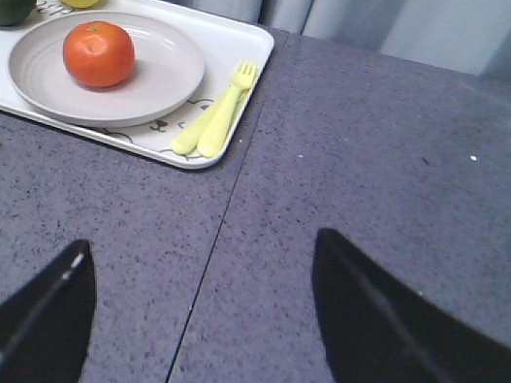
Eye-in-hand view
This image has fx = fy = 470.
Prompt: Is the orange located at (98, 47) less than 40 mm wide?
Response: No.

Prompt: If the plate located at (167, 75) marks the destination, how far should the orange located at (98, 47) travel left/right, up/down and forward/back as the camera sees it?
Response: Right: 59 mm / down: 16 mm / forward: 69 mm.

